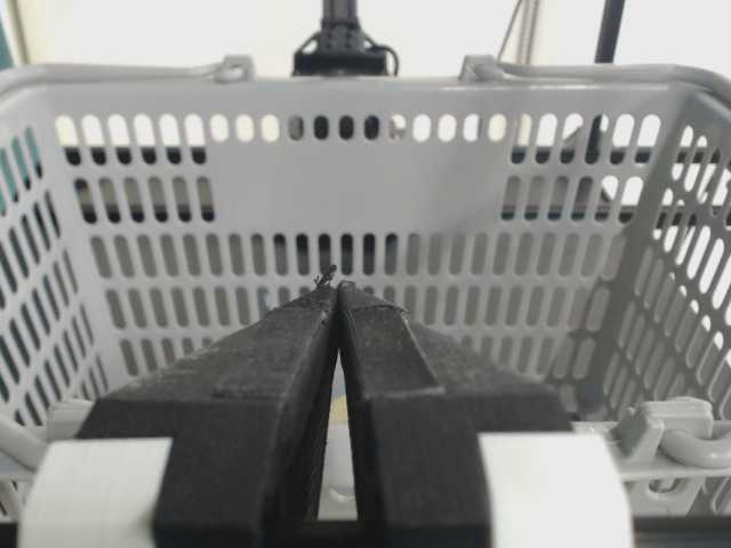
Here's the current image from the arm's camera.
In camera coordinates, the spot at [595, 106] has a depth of 1.3 feet.
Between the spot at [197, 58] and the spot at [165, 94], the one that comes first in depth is the spot at [165, 94].
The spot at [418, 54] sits 4.3 feet from the camera.
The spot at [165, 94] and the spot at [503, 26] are 3.4 feet apart.
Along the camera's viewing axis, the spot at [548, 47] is 4.3 feet out.
